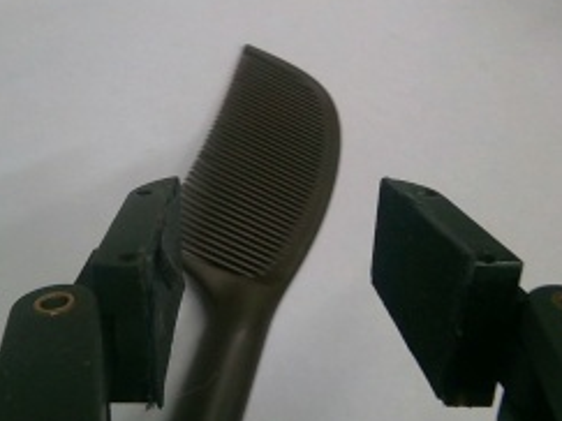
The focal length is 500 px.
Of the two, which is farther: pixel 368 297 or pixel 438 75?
pixel 438 75

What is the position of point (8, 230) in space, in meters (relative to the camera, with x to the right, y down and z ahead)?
(-0.080, 0.006, 0.139)

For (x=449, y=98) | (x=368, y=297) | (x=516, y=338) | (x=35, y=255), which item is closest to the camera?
(x=516, y=338)

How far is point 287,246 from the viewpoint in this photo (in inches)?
7.05

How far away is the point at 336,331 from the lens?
0.177 meters

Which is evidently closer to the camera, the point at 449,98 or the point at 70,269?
the point at 70,269

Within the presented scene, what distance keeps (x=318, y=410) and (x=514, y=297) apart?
0.337ft

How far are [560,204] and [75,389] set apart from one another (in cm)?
27.0

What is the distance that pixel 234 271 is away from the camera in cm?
16.6

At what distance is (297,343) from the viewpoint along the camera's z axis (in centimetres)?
16.8

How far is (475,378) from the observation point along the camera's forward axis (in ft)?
0.265

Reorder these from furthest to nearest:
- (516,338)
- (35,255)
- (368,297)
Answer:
(368,297) > (35,255) > (516,338)

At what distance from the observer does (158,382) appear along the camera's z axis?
8.0 cm

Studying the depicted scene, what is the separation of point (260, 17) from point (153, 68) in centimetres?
6.3

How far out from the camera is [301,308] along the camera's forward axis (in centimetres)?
17.5

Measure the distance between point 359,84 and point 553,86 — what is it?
0.480 feet

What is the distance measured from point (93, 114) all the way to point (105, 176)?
0.080 ft

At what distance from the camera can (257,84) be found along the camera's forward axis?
8.14 inches

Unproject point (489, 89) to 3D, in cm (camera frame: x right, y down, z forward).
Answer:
(11.1, -6.5, 28.1)

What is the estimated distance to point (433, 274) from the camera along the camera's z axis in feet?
0.280

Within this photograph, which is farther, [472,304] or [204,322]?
[204,322]

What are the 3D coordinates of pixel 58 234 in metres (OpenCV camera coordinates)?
(-0.067, 0.007, 0.146)
